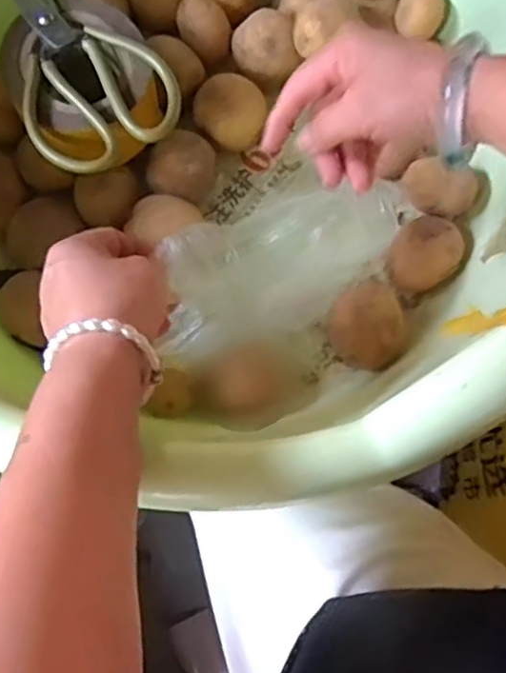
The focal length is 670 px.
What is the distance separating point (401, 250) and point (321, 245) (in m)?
0.08

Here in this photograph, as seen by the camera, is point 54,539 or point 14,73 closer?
point 54,539

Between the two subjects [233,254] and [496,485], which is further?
[496,485]

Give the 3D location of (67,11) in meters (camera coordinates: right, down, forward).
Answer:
(-0.144, -0.252, 0.513)

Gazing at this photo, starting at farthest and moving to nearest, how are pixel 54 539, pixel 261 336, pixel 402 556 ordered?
pixel 261 336, pixel 402 556, pixel 54 539

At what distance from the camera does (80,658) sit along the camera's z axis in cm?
22.0

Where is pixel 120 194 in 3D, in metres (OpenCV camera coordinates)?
(-0.112, -0.120, 0.560)

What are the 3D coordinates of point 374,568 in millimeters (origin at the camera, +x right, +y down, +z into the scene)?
(71, 137, 396)

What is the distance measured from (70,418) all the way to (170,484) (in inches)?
3.05

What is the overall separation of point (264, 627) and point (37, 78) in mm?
432

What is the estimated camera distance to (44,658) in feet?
0.70

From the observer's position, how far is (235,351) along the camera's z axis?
505 millimetres

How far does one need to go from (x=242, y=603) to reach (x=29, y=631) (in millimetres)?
280

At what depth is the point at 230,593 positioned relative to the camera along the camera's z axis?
476mm

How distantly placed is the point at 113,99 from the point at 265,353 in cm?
22.1

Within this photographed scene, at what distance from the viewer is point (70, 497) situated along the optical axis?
0.25 metres

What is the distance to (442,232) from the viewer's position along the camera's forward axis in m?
0.55

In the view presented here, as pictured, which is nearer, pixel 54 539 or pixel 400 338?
pixel 54 539

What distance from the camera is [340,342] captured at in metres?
0.53

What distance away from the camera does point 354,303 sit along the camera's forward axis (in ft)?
1.71

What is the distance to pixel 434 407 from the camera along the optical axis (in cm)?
33.0

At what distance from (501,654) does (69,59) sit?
481 millimetres

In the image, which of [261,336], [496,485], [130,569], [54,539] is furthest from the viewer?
[496,485]
